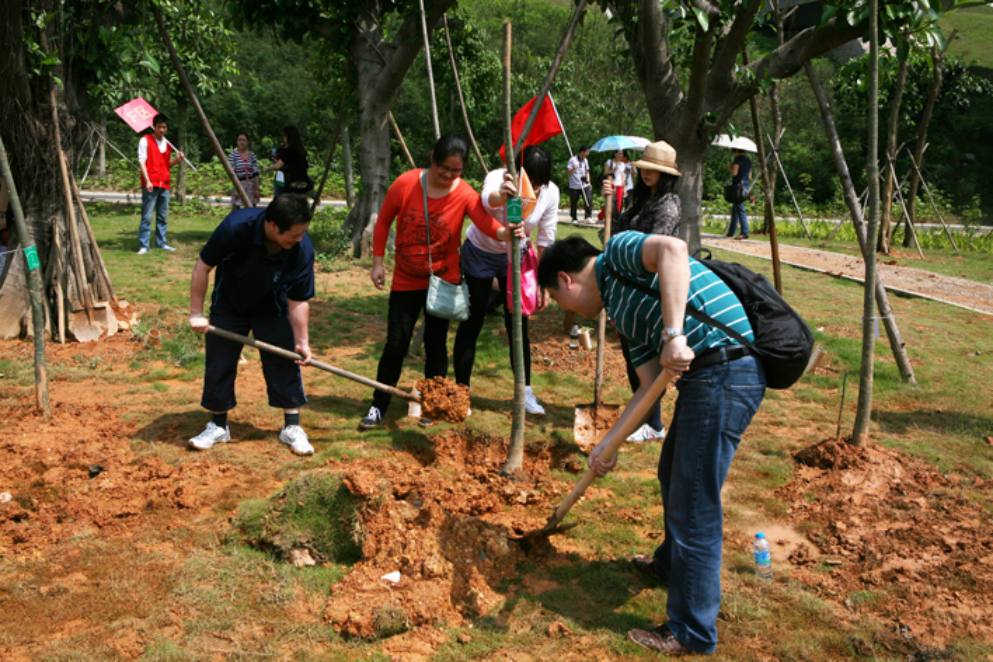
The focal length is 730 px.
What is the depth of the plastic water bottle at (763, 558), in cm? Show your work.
Opposite edges: (760, 531), (764, 578)
Physical size ≈ 21.8 cm
Apparent size = √((764 − 760)² + (578 − 531)²) = 47 px
Depth = focal length × physical size ÷ apparent size = 730 × 21.8 ÷ 47 = 338.6 cm
